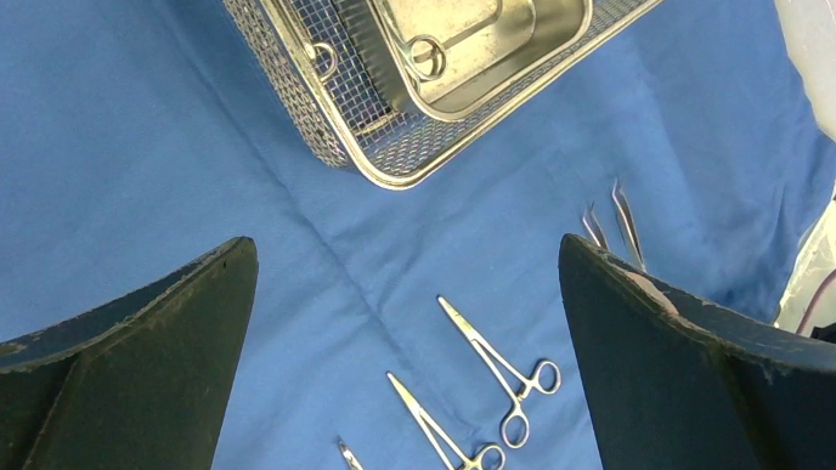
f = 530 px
the blue cloth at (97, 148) lateral side vs the fingertips = left
hand lateral shift for the instrument at (515, 418) (mm; positive means right) = 79
the instrument at (515, 418) approach depth from the jaw tips (mm) = 28
TCP approach offset of the blue cloth (mm) = 84
